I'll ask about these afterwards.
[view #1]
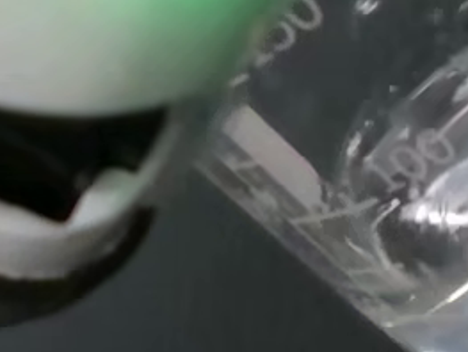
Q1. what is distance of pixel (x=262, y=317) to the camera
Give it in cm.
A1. around 29.2 cm

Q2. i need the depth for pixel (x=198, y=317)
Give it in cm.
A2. around 31.4 cm

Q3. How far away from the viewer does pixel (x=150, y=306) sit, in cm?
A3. around 33.7 cm

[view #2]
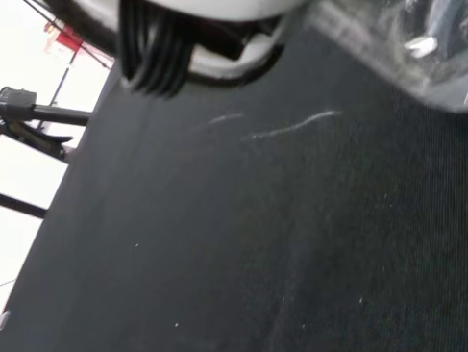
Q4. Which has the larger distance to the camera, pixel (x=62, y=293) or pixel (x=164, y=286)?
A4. pixel (x=62, y=293)

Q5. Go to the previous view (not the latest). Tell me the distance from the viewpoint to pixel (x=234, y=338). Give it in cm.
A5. around 29.3 cm

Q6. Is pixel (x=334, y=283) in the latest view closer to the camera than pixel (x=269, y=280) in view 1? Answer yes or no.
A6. yes

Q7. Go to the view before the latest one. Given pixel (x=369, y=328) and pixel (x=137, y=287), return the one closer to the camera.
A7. pixel (x=369, y=328)

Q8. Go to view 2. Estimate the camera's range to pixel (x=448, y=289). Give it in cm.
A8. around 12.1 cm

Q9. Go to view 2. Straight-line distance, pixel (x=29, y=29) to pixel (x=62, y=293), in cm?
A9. around 358.8 cm

